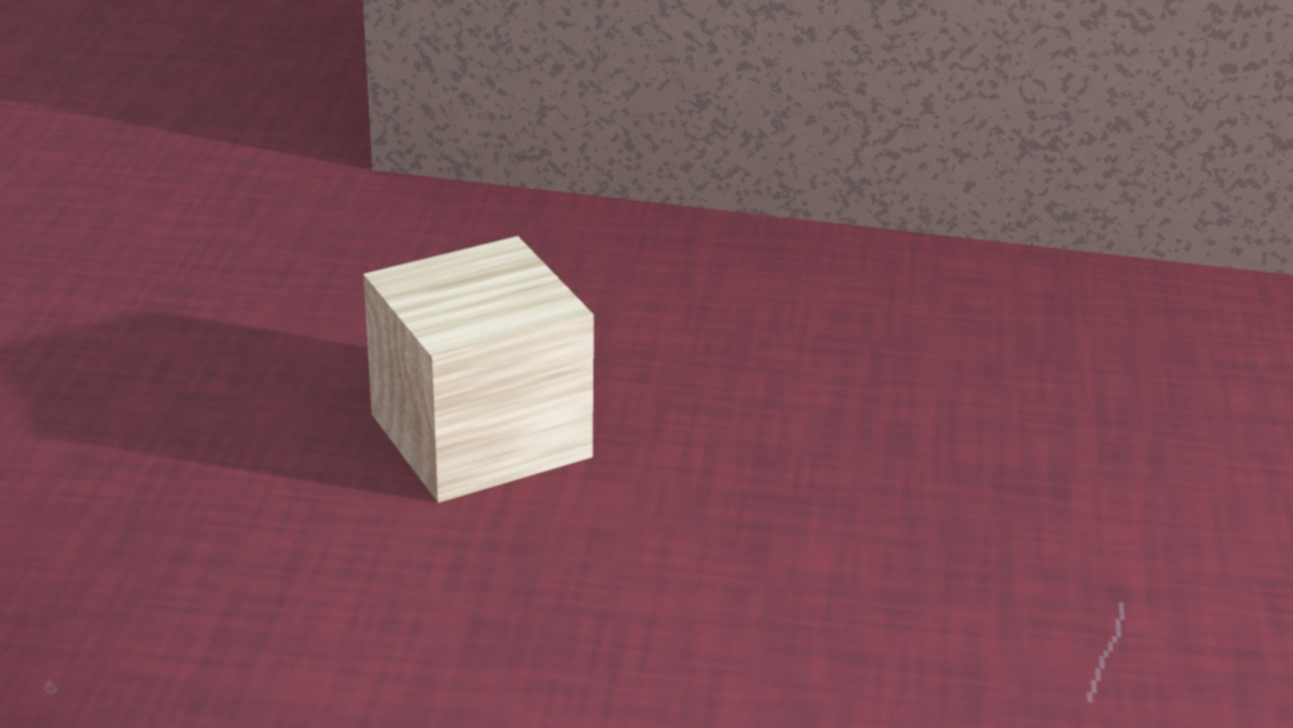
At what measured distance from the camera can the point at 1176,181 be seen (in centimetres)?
38.0

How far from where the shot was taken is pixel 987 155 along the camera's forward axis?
0.384 meters

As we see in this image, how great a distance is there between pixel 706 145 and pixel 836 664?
0.422 feet

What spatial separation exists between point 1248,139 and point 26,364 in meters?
0.210

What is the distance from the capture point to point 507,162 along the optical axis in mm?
404

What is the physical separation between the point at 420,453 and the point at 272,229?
0.083 m

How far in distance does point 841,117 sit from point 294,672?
152 mm

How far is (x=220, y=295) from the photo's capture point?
0.372 meters

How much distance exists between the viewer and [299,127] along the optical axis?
42.5 centimetres

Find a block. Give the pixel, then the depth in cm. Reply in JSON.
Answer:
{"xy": [479, 367], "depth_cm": 31.4}

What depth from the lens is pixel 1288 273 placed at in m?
0.385

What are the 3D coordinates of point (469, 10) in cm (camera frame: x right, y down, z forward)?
(-3.2, -6.4, 38.8)

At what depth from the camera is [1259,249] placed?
0.383 m

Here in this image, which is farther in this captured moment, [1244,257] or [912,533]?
[1244,257]

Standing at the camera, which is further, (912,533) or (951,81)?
(951,81)

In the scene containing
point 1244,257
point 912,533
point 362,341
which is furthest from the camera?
point 1244,257

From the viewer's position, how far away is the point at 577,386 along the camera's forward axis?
325 millimetres

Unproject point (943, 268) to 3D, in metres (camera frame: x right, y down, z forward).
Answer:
(0.053, -0.017, 0.384)
